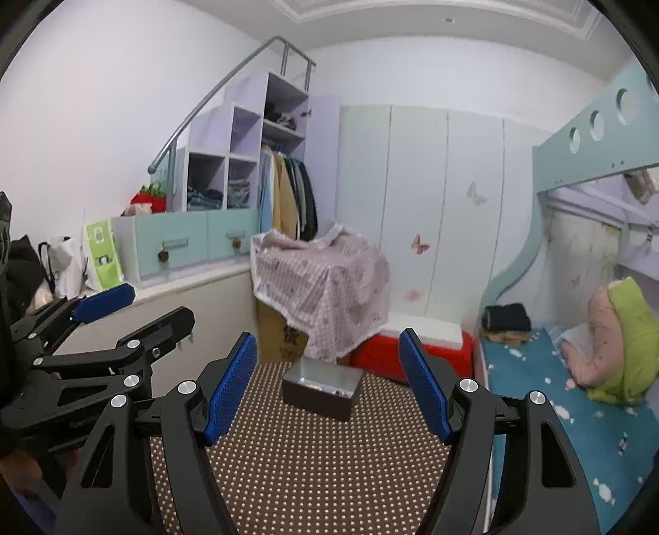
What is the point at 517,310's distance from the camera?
1.220m

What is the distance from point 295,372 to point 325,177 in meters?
1.535

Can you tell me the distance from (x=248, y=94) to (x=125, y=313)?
4.658 feet

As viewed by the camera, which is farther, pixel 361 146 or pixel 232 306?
pixel 361 146

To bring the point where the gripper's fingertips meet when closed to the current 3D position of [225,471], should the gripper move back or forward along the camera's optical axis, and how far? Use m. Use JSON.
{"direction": "forward", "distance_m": 0.161}

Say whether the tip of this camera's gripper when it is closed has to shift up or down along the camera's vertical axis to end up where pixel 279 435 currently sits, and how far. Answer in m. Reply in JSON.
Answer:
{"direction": "down", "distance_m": 0.255}

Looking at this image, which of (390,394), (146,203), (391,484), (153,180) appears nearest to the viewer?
(391,484)

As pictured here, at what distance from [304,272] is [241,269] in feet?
1.137

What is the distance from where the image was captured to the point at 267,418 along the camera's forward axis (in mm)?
428

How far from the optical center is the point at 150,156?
100.7 centimetres

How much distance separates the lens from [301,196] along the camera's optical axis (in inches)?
63.63

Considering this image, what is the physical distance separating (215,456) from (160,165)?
4.099 ft

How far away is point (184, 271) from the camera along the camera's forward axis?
1038 mm

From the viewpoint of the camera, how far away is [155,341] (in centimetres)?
10.7

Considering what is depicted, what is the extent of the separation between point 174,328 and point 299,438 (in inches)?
14.62

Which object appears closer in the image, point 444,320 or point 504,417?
point 504,417

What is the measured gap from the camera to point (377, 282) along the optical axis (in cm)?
153.5

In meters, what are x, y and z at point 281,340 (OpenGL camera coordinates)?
(-0.233, -0.360, -1.344)

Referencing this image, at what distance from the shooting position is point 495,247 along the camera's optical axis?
54.73 inches

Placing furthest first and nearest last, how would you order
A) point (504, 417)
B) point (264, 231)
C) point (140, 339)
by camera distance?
1. point (264, 231)
2. point (140, 339)
3. point (504, 417)

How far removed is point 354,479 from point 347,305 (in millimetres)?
970

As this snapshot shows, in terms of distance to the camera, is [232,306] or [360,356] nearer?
[232,306]

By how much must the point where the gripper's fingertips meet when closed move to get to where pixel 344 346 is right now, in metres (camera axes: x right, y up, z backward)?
(0.100, -0.336, -1.141)

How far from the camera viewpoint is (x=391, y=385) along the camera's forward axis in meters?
0.541

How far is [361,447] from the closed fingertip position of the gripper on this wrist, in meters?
0.364

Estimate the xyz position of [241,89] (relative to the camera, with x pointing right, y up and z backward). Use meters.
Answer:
(-0.550, 1.224, -1.290)

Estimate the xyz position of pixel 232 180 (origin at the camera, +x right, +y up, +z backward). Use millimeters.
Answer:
(-516, 529, -1298)
